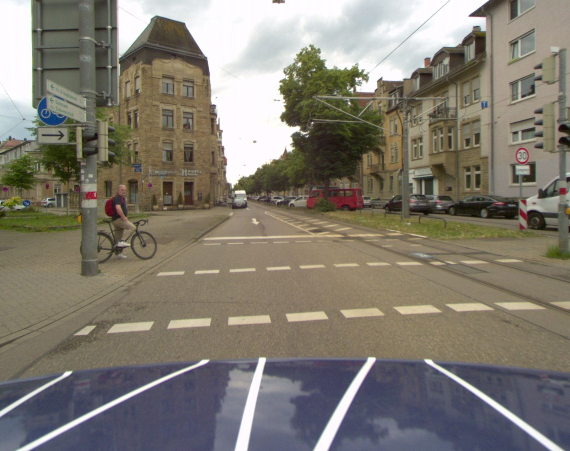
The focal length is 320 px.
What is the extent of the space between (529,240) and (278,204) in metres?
38.6

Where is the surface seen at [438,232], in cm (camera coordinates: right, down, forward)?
(606, 21, 1348)

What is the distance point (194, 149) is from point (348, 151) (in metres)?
18.1

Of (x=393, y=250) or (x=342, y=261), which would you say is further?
(x=393, y=250)

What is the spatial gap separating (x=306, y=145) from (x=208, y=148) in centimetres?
1266

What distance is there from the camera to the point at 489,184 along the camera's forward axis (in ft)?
84.6

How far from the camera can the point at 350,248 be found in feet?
33.9

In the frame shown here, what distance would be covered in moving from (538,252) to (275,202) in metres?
47.4

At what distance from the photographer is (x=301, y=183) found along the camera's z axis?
3431 cm

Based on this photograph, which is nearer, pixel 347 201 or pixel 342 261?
pixel 342 261

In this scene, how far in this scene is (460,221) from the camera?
20.9 metres

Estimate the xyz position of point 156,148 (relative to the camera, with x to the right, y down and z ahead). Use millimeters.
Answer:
(-13361, -7861, 31822)

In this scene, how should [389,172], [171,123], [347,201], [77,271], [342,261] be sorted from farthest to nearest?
[389,172] > [171,123] > [347,201] > [342,261] > [77,271]

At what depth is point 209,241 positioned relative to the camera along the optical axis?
11.5 meters

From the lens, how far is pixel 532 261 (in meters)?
8.26

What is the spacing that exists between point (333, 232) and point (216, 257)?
7238 millimetres

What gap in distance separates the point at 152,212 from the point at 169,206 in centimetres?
242

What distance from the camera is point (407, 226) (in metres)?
16.1

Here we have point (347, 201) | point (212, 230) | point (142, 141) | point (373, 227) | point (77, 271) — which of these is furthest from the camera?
point (142, 141)

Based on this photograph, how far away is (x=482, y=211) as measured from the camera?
2076 centimetres

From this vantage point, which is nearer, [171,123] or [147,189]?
[147,189]

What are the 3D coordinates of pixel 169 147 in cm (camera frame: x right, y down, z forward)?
(-1234, -829, 3277)

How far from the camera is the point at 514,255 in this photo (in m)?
8.90
